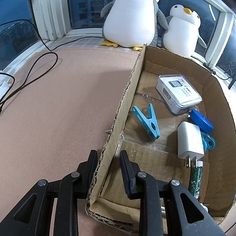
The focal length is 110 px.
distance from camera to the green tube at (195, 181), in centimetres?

It's roughly 9.9 cm from the lens.

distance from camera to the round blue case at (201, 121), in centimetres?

It's roughly 13.2 cm from the lens.

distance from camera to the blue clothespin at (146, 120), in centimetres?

It's roughly 14.6 cm from the lens.

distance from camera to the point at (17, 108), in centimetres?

It's roughly 15.8 cm from the lens.

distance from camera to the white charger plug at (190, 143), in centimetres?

It's roughly 11.6 cm from the lens.

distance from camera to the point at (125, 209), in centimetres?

It's roughly 9.1 cm from the lens.

